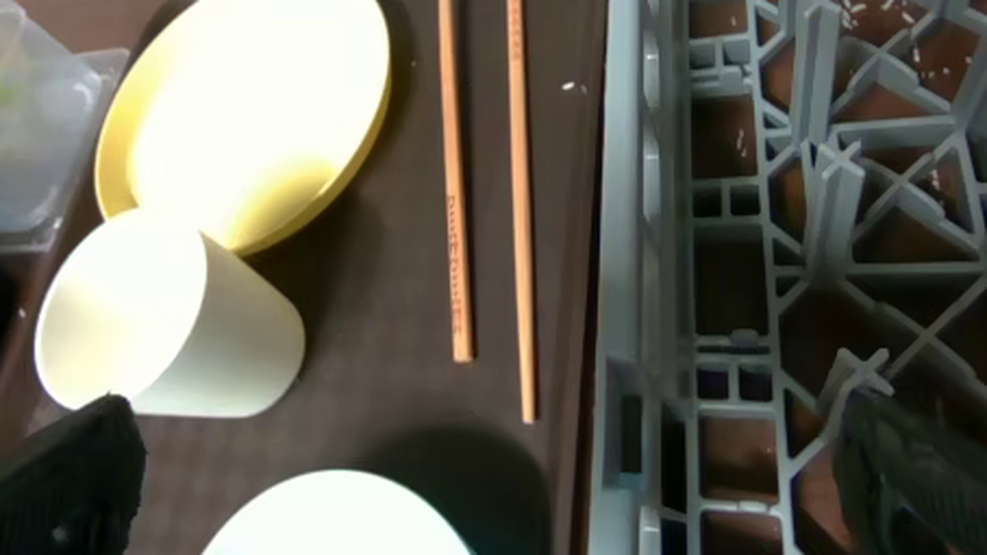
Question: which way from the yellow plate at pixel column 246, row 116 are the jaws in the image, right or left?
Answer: right

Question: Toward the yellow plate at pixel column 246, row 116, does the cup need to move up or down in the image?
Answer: up

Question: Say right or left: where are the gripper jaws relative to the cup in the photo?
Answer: right

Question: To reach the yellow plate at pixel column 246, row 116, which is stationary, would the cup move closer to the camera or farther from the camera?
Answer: farther

